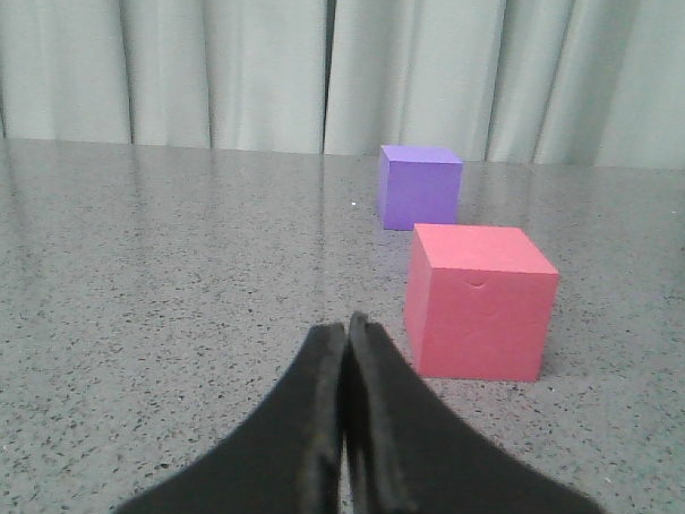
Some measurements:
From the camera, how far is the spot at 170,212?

Estimated at 483 mm.

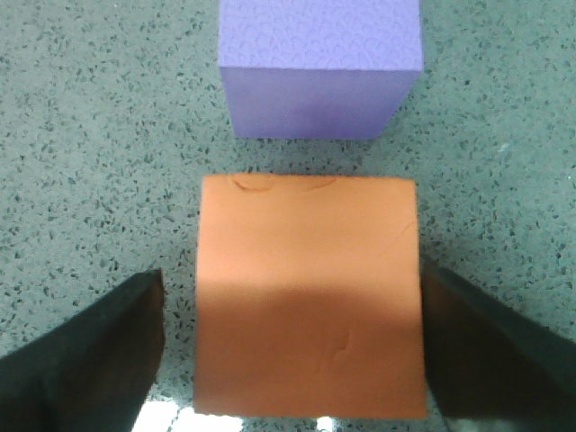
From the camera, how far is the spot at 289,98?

Estimated at 149 mm.

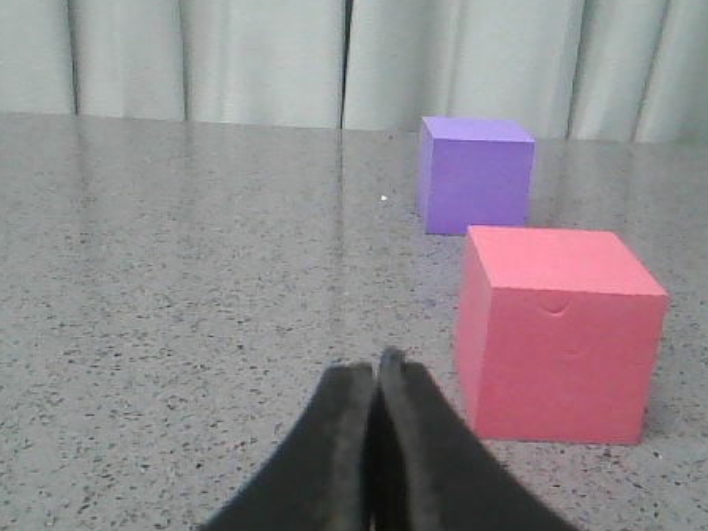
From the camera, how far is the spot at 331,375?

Estimated at 114 mm.

